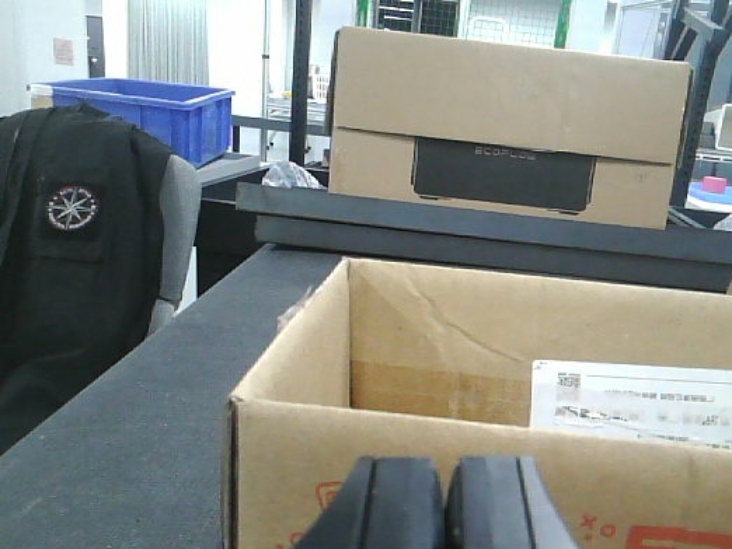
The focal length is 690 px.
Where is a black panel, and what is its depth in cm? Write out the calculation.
Location: (505, 177)
Opposite edges: (414, 166), (591, 185)
Span in pixels = sqrt((591 - 414)^2 + (185 - 166)^2) = 178 px
Actual span: about 24.2 cm
Depth = focal length * actual span / span in pixels = 690 * 24.2 / 178 = 93.8 cm
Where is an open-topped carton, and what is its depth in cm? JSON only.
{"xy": [279, 462], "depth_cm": 19.8}
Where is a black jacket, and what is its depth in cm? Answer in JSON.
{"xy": [77, 251], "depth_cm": 102.4}
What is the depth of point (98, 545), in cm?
35.6
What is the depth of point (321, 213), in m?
0.852
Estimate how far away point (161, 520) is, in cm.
37.9
